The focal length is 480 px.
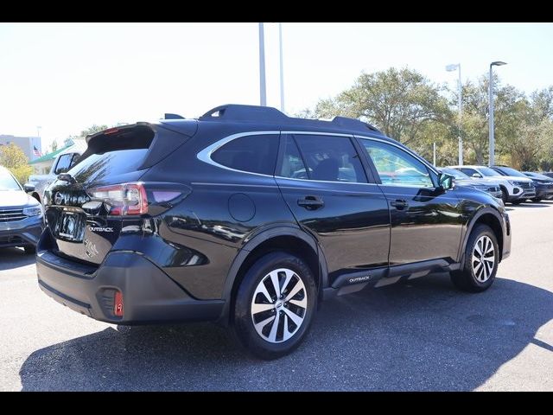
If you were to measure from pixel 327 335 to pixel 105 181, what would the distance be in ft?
7.26

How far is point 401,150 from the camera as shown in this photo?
491cm

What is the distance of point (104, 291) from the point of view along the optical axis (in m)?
3.09

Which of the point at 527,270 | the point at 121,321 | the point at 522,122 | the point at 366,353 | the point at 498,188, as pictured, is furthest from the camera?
the point at 522,122

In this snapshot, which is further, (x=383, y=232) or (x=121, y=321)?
(x=383, y=232)

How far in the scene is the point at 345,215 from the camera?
13.1 ft

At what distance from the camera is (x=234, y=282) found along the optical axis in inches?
135

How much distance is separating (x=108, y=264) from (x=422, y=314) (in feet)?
10.1

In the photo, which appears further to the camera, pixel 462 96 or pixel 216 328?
pixel 462 96

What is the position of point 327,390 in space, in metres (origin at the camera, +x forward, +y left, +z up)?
(3.13, -0.33, -1.18)

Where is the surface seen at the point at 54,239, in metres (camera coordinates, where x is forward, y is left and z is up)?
(3.88, 1.78, -0.26)

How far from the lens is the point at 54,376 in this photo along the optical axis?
11.0ft

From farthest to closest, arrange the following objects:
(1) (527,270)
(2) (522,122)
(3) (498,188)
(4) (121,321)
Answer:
(2) (522,122) > (3) (498,188) > (1) (527,270) > (4) (121,321)

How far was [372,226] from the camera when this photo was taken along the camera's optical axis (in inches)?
166

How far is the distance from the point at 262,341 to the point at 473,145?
1504 inches

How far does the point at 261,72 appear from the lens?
16.7 m

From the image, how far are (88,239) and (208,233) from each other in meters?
0.85

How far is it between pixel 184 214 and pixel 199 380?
3.71 feet

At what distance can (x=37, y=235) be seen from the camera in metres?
7.63

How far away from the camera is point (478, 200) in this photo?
17.8ft

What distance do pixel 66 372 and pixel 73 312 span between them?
1435mm

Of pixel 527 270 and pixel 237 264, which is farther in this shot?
pixel 527 270

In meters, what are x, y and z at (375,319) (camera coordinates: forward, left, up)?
(4.59, -0.94, -1.06)
